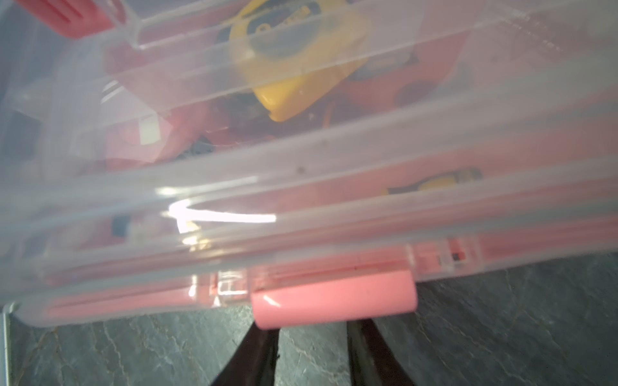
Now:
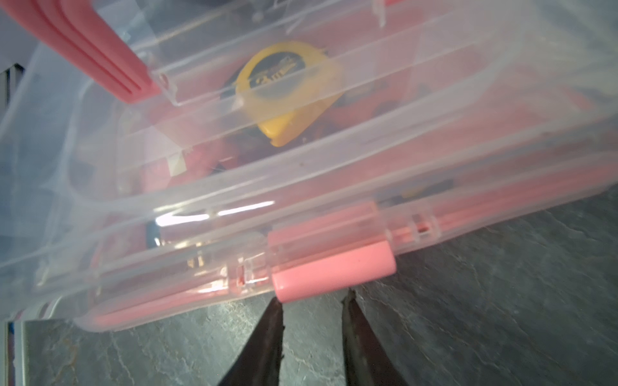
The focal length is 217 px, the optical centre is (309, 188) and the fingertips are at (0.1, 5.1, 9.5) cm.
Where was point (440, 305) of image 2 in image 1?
[463, 307]
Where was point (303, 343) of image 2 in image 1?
[305, 333]
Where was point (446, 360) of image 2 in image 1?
[465, 367]
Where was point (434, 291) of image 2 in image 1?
[457, 290]
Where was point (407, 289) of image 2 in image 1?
[427, 286]
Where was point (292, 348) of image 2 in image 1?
[293, 338]
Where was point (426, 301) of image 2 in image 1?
[447, 301]
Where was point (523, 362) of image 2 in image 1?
[554, 378]
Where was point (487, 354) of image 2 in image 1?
[512, 365]
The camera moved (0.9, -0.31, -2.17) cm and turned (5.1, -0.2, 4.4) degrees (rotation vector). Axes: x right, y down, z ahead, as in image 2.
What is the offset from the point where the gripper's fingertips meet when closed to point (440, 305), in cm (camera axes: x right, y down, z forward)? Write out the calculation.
Match in image 1: (463, 307)
Lens distortion: small
With the camera's turn undone = (463, 307) rotated by (-5.1, 0.2, -4.4) degrees = (482, 321)
Parallax in x = 482 - 440 = 42 px
Pixels from centre = 482 - 309 = 173 px
Depth = (focal length · move right - pixels from centre · move ahead) / parallax = (217 · 0.9 - 173 · (-2.17)) / 42 = (195.3 - (-375.41)) / 42 = 570.71 / 42 = 13.6 cm
Right of the camera ≈ 8.2 cm
Down from the camera ≈ 6.8 cm
From the fingertips = (right, down, depth) - fingertips = (8.2, 6.8, 13.6) - (0.1, 5.1, 9.5) = (8.1, 1.7, 4.1) cm
Would closing now pinch that exact spot? no
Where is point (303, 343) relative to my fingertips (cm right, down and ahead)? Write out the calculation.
Match in image 1: (305, 333)
Lens distortion: small
With the camera's turn undone = (305, 333) rotated by (-5.1, 0.2, -4.4) degrees = (318, 363)
Parallax in y = 363 - 343 = 20 px
Pixels from centre = 363 - 188 = 175 px
Depth = (focal length · move down - pixels from centre · move ahead) / parallax = (217 · (-0.31) - 175 · (-2.17)) / 20 = (-67.27 - (-379.75)) / 20 = 312.48 / 20 = 15.6 cm
Right of the camera ≈ -0.4 cm
Down from the camera ≈ 10.3 cm
From the fingertips = (right, down, depth) - fingertips = (-0.4, 10.3, 15.6) - (0.1, 5.1, 9.5) = (-0.5, 5.2, 6.1) cm
Would closing now pinch that exact spot? no
